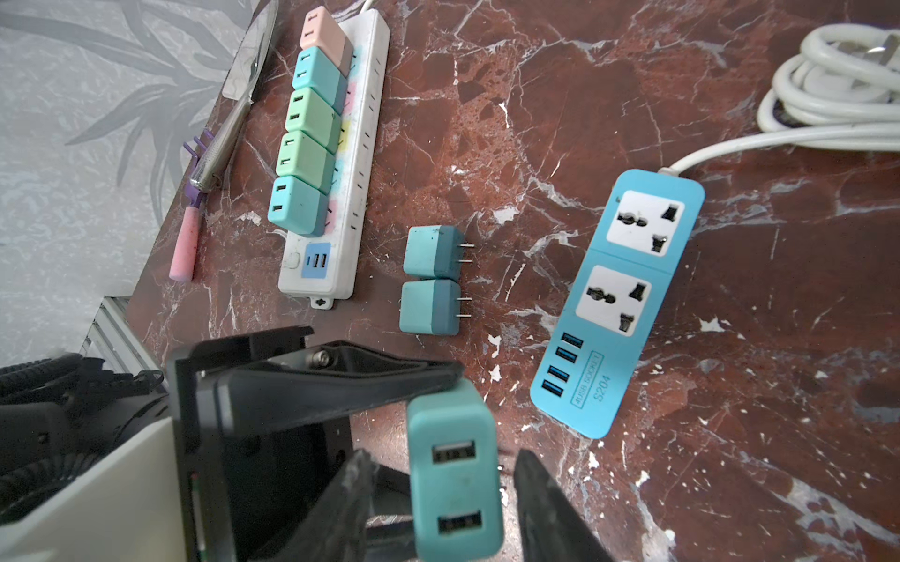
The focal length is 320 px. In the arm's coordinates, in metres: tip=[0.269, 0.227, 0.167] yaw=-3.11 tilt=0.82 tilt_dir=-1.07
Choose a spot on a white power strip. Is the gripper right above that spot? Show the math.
White power strip: at (363, 146)
Where the gripper would land: (441, 464)
Offset right in the picture ≈ -0.155 m
Offset up in the picture ≈ 0.236 m
Picture right, in the arm's axes = (cos(yaw), sin(yaw)) = (cos(-3.11), sin(-3.11)) = (-1.000, -0.032)
Picture up, in the arm's axes = (-sin(yaw), cos(yaw)) = (0.032, -1.000)
Move = offset right × picture right + offset up × picture up = -0.155 × (-1.000, -0.032) + 0.236 × (0.032, -1.000) = (0.163, -0.231) m
Target = tip + move = (0.269, 0.227) + (0.163, -0.231) = (0.432, -0.004) m
Distance to move = √(0.163² + (-0.231)²) = 0.283 m
Lined up (within 0.02 m)? 0.283 ≥ 0.02, so no
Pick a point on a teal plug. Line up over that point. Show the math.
Teal plug: at (454, 467)
Where the gripper would land: (441, 464)
Offset right in the picture ≈ 0.007 m
Offset up in the picture ≈ 0.001 m
Picture right, in the arm's axes = (cos(yaw), sin(yaw)) = (cos(-3.11), sin(-3.11)) = (-1.000, -0.032)
Picture up, in the arm's axes = (-sin(yaw), cos(yaw)) = (0.032, -1.000)
Move = offset right × picture right + offset up × picture up = 0.007 × (-1.000, -0.032) + 0.001 × (0.032, -1.000) = (-0.007, -0.001) m
Target = tip + move = (0.269, 0.227) + (-0.007, -0.001) = (0.262, 0.226) m
Distance to move = √((-0.007)² + (-0.001)²) = 0.007 m
Already lined up (within 0.02 m)? 0.007 < 0.02, so yes
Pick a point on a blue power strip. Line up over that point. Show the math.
Blue power strip: at (618, 302)
Where the gripper would land: (441, 464)
Offset right in the picture ≈ 0.061 m
Offset up in the picture ≈ 0.065 m
Picture right, in the arm's axes = (cos(yaw), sin(yaw)) = (cos(-3.11), sin(-3.11)) = (-1.000, -0.032)
Picture up, in the arm's axes = (-sin(yaw), cos(yaw)) = (0.032, -1.000)
Move = offset right × picture right + offset up × picture up = 0.061 × (-1.000, -0.032) + 0.065 × (0.032, -1.000) = (-0.059, -0.067) m
Target = tip + move = (0.269, 0.227) + (-0.059, -0.067) = (0.210, 0.160) m
Distance to move = √((-0.059)² + (-0.067)²) = 0.089 m
Already lined up (within 0.02 m)? 0.089 ≥ 0.02, so no
